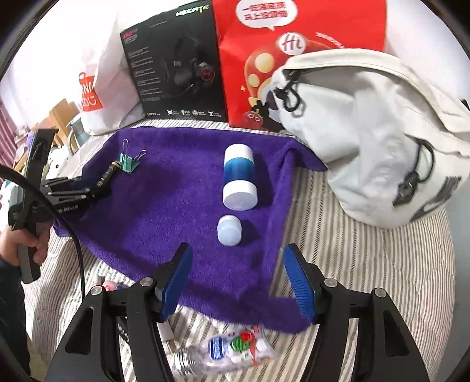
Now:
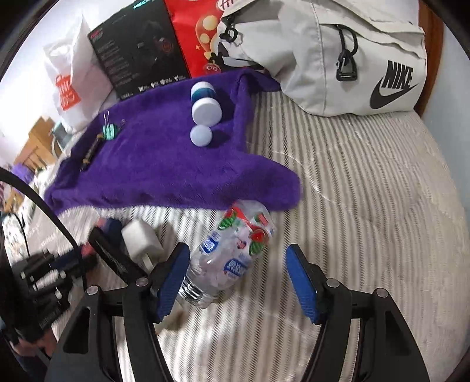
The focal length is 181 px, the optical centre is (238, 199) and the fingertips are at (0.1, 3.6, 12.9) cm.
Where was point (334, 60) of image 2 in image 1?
[398, 177]
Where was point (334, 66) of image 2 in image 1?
[395, 185]
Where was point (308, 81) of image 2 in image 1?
[361, 194]
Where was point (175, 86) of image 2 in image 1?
[207, 134]
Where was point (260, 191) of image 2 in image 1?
[272, 318]
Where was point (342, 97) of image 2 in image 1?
[387, 215]
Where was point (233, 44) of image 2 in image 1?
[290, 114]
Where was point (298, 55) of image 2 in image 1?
[364, 163]
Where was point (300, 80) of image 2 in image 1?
[354, 190]
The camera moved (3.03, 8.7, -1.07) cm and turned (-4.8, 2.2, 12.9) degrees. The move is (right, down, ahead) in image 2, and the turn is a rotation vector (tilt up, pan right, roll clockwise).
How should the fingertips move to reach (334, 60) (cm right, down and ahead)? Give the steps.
Same point in image 1: (398, 177)
Lens distortion: too large to triangulate
Depth by eye ≈ 12.6 cm
Right of the camera ≈ 9.9 cm
Down from the camera ≈ -14.5 cm
Offset = (right, down, depth) - fingertips = (9.9, -14.5, 12.6) - (0.1, 3.6, 12.9) = (9.8, -18.1, -0.3) cm
If I closed now, would that point be between the fingertips? no
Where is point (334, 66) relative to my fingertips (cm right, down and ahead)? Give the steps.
Same point in image 1: (395, 185)
Lens distortion: too large to triangulate
Depth by eye ≈ 13.1 cm
Right of the camera ≈ 10.0 cm
Down from the camera ≈ -13.9 cm
Offset = (right, down, depth) - fingertips = (10.0, -13.9, 13.1) - (0.1, 3.6, 12.9) = (9.9, -17.5, 0.2) cm
If I closed now, would that point be between the fingertips? no
